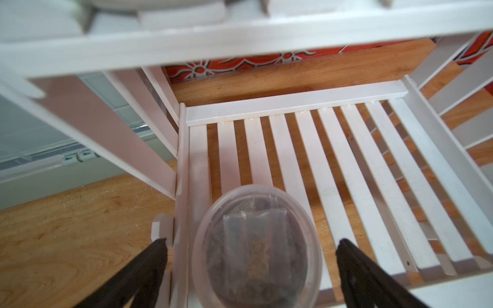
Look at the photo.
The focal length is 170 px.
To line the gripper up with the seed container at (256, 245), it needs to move 0.4 centimetres right.
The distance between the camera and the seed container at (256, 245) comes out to 9.6 centimetres.
